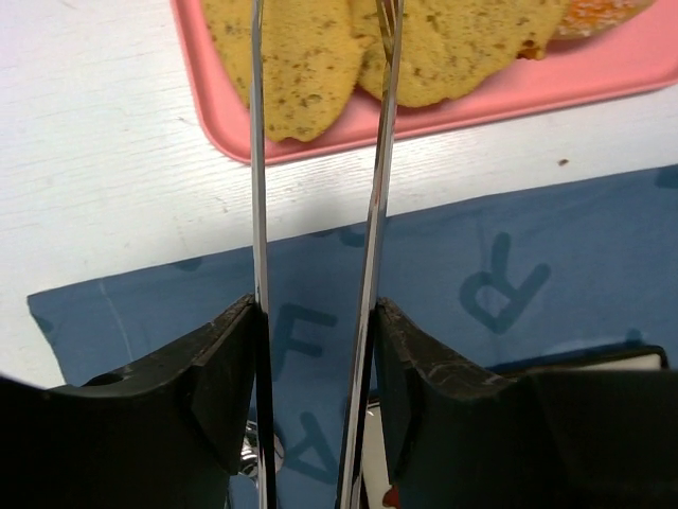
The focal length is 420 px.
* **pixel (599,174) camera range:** 26.2 cm
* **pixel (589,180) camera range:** 25.8 cm
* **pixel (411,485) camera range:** 7.8 cm
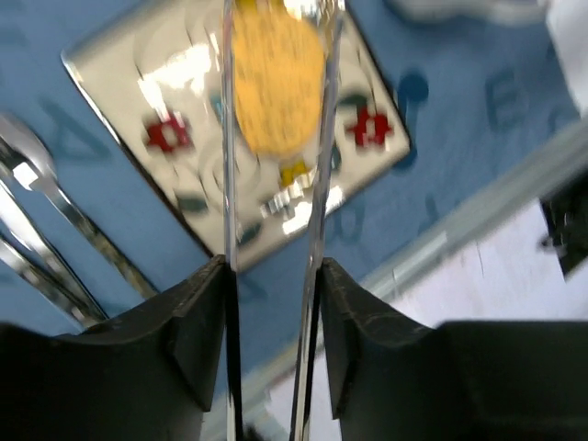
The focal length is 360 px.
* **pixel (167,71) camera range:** 27.6 cm
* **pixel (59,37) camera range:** 26.2 cm
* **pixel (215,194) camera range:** 30.6 cm
